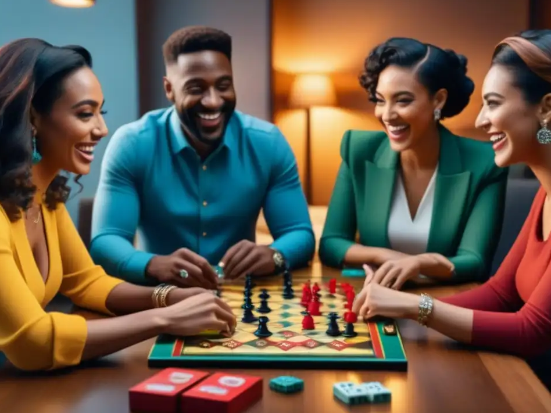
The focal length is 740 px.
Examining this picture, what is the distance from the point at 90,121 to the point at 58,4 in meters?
2.79

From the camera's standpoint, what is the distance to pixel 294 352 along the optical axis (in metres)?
1.39

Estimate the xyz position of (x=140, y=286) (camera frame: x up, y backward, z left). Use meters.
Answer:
(-0.20, -1.83, 0.33)

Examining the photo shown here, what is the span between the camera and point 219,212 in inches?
93.9

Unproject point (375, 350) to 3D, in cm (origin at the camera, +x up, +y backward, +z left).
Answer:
(-27, -141, -19)

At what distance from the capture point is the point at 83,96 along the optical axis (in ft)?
5.35

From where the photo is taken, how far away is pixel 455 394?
123 cm

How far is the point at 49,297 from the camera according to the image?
1.66m

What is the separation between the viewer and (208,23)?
452 centimetres

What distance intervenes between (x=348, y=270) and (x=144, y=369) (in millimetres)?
954

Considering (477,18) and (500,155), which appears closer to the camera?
(500,155)

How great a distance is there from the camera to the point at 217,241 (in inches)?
95.3

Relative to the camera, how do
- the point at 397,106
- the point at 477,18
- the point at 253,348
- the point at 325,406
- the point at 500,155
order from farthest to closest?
the point at 477,18, the point at 397,106, the point at 500,155, the point at 253,348, the point at 325,406

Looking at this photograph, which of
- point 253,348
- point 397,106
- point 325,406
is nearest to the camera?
point 325,406

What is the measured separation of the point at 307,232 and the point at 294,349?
0.98 meters

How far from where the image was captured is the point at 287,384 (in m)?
1.22

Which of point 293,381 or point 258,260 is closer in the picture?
point 293,381

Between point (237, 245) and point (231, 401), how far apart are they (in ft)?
3.21

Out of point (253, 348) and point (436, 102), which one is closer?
point (253, 348)

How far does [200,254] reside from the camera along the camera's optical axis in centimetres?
242

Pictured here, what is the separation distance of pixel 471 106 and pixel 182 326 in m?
3.48

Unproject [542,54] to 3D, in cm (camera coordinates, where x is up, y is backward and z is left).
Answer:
(34, -166, -60)

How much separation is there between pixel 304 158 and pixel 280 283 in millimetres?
2701
